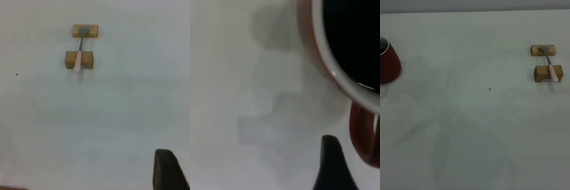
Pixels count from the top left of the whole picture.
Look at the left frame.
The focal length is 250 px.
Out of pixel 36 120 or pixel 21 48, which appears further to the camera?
pixel 21 48

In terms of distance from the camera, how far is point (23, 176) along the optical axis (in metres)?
0.46

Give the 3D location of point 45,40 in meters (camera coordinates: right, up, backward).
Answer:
(-0.121, 0.133, -0.616)

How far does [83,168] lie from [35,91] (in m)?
0.20

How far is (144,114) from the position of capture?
50.7cm

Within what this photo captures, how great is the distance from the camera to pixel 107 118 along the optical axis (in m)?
0.51

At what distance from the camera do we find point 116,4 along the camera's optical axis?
66.7 cm

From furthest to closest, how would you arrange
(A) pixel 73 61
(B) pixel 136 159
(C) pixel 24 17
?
(C) pixel 24 17, (A) pixel 73 61, (B) pixel 136 159

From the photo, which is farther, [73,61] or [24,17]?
[24,17]

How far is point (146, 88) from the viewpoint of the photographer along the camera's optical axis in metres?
0.54

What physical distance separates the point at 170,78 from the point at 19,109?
0.33 meters

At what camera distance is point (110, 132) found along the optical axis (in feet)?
1.61

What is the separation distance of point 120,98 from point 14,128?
0.22 m

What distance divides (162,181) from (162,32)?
22.42 inches

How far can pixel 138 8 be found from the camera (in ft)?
2.15

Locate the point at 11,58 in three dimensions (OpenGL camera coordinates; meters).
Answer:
(-0.195, 0.086, -0.592)

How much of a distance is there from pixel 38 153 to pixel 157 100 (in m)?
0.26

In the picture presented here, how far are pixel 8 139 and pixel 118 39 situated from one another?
33.8 centimetres

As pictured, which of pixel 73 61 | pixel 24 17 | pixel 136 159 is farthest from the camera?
pixel 24 17

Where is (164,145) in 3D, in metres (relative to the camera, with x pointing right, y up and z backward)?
(0.133, -0.096, -0.473)

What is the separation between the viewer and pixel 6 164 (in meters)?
0.47

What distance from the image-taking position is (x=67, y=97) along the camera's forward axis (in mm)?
536
